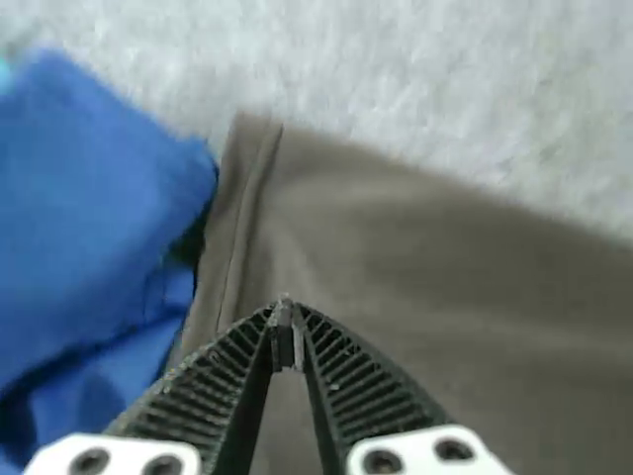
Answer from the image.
Q1. Which is closer to the camera if you compare the blue shirt at pixel (89, 219) and the olive shirt at pixel (444, 286)?
A1. From the camera's viewpoint, the closer of the blue shirt at pixel (89, 219) and the olive shirt at pixel (444, 286) is the blue shirt.

Q2. Of the spot at (33, 296) and the spot at (248, 202), which lies nearer to the camera?
A2. Of the spot at (33, 296) and the spot at (248, 202), nearest the camera position is the spot at (33, 296).

Q3. Kindly provide the distance between the blue shirt at pixel (89, 219) and the olive shirt at pixel (444, 286).
A3. The olive shirt at pixel (444, 286) lies at a distance from the blue shirt at pixel (89, 219) of about 129 mm.

Q4. Guess how far the spot at (385, 173) is from the lens.
A4. In camera coordinates, the spot at (385, 173) has a depth of 179 mm.

